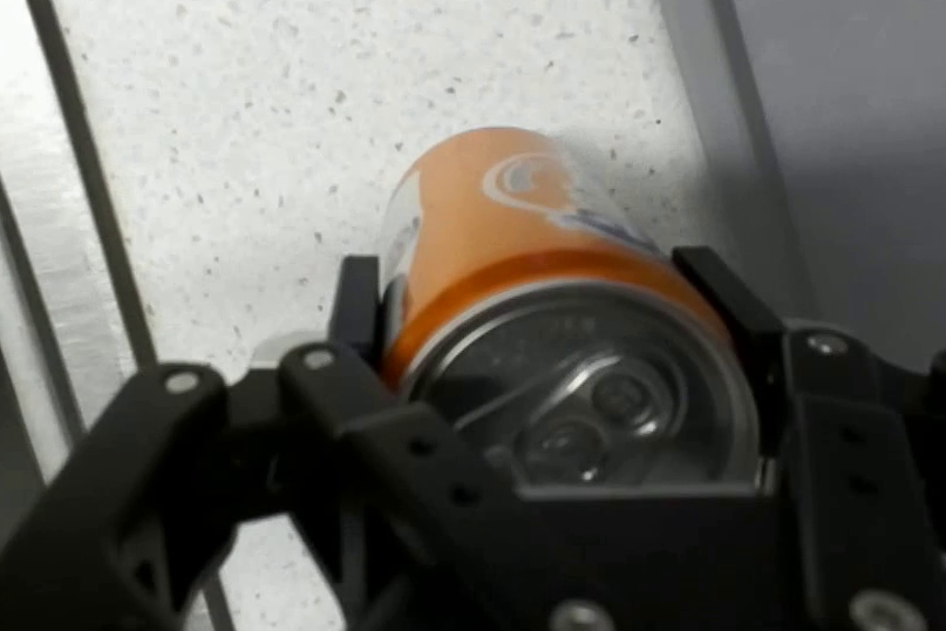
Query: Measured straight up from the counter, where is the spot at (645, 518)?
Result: Approx. 160 mm
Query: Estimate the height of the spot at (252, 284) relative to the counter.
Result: Approx. 0 mm
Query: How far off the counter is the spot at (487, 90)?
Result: Approx. 0 mm
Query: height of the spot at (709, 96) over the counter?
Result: Approx. 17 mm
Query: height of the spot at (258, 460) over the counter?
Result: Approx. 135 mm
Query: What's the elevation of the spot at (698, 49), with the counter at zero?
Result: Approx. 17 mm
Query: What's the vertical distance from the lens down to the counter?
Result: Approx. 241 mm
